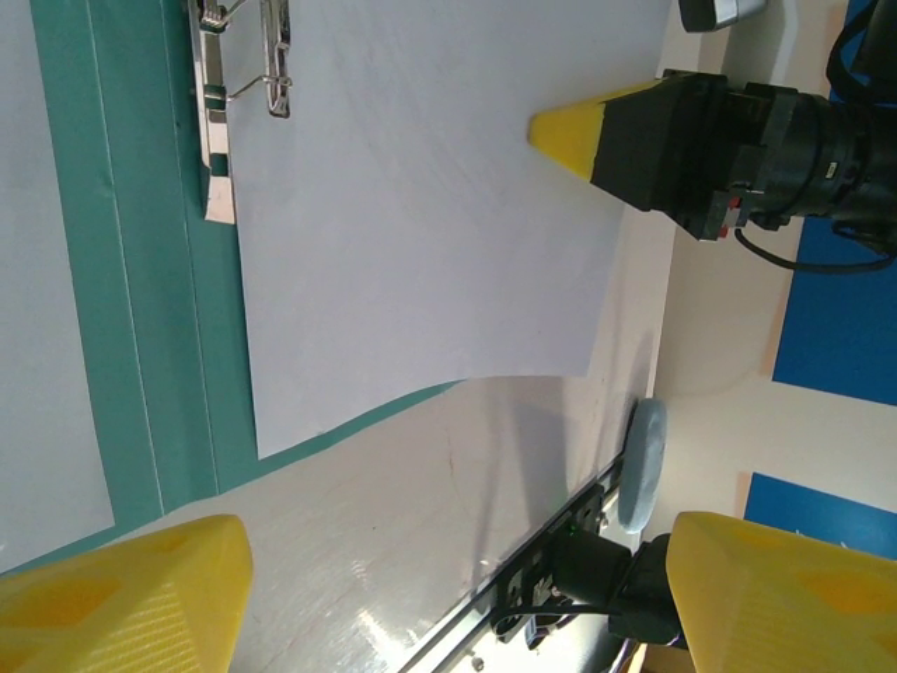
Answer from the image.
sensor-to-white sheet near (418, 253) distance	288mm.
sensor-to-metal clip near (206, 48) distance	179mm.
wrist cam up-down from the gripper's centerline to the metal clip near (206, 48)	Up: 79mm.
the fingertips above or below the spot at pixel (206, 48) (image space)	Below.
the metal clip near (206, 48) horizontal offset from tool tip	Left: 82mm.
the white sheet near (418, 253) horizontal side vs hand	Left.
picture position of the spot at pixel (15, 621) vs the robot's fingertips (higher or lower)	Lower.
